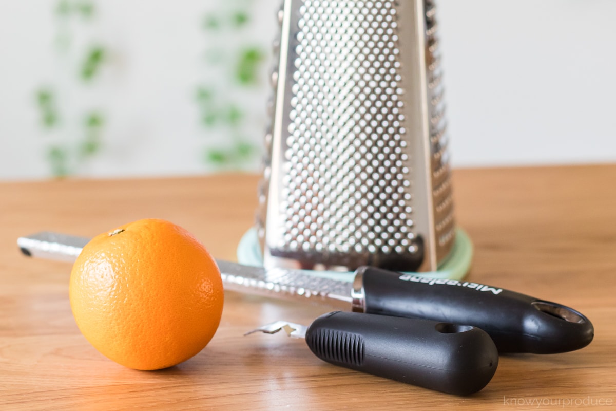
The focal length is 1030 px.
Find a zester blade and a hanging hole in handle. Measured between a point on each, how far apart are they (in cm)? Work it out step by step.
Zester blade: pixel (227, 268), depth ≈ 59.5 cm
Hanging hole in handle: pixel (559, 311), depth ≈ 48.5 cm
Gap across the image ≈ 16.6 cm
Depth gap = 59.5 − 48.5 = 11.0 cm
Distance = √(gap across the image² + depth gap²) = √(16.6² + 11.0²) = 19.9 cm
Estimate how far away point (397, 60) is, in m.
0.599
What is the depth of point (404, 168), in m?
0.610
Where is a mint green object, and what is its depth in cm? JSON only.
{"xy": [444, 271], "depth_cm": 62.4}
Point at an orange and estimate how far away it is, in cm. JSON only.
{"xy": [147, 294], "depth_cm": 48.1}
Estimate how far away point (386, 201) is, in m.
0.615
